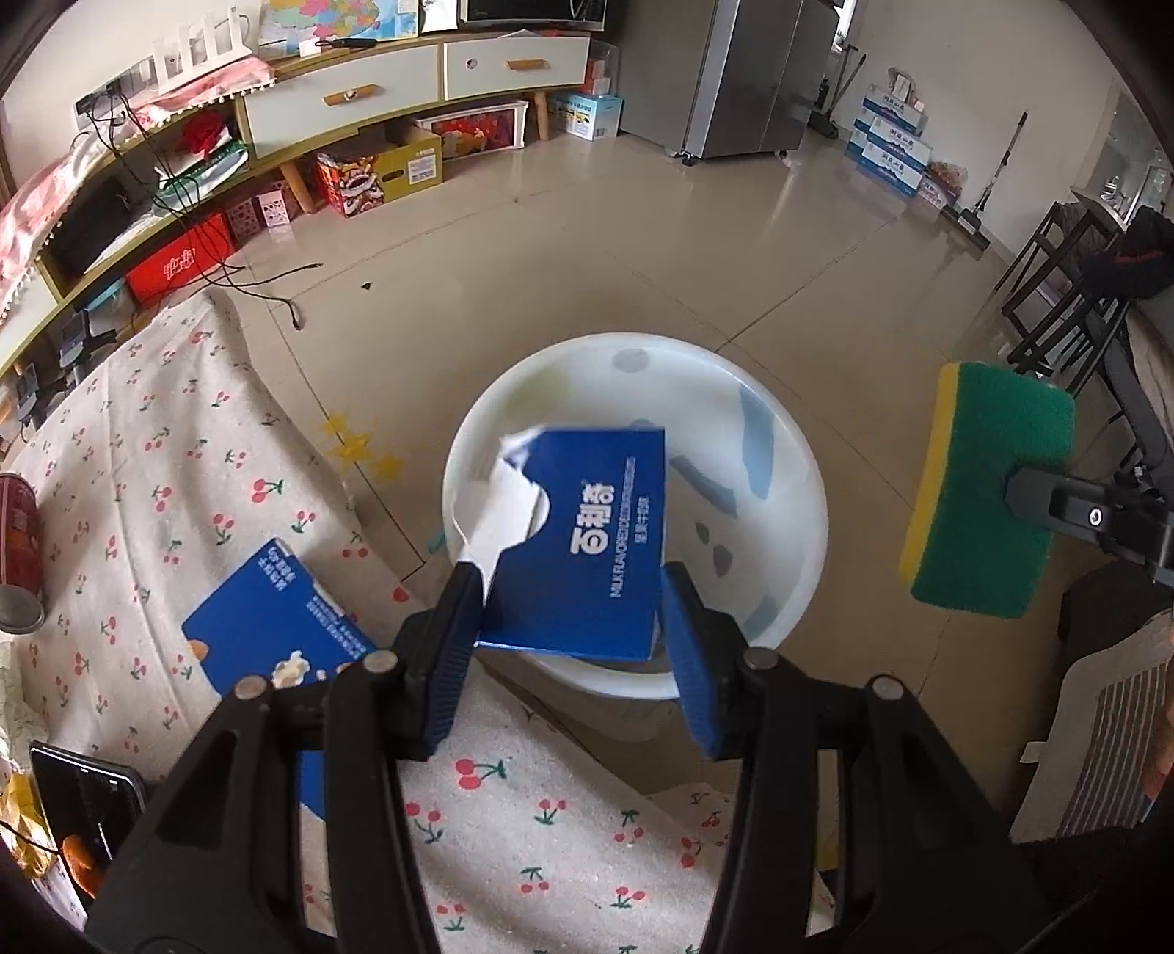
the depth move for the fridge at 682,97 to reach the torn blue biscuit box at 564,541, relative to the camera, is closer
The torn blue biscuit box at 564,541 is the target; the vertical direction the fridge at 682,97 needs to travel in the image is down.
